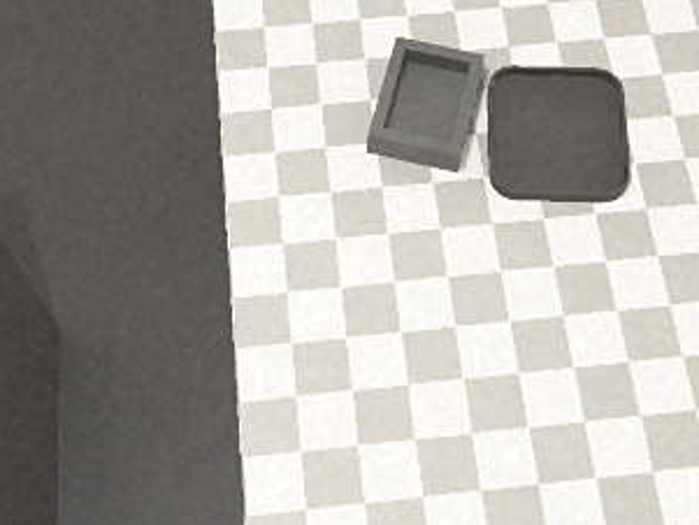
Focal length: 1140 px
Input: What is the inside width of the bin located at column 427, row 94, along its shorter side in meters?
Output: approx. 0.05 m
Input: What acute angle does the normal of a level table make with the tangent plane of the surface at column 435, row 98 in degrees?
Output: approx. 90 degrees
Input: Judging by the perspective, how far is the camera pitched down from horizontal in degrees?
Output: approx. 66 degrees
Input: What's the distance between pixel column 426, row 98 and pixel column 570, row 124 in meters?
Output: approx. 0.10 m
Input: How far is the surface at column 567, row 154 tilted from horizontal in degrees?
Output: approx. 0 degrees
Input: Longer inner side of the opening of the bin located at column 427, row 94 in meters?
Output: approx. 0.07 m
